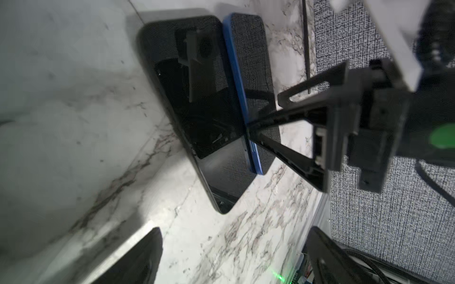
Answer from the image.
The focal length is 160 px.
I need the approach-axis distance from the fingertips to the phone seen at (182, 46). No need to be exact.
The phone seen at (182, 46) is 6 centimeters ahead.
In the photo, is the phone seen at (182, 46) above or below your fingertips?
The phone seen at (182, 46) appears above the fingertips in the photo.
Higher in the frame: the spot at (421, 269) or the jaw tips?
The jaw tips are higher in the frame.
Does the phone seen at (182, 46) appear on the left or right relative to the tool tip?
Left, I think.
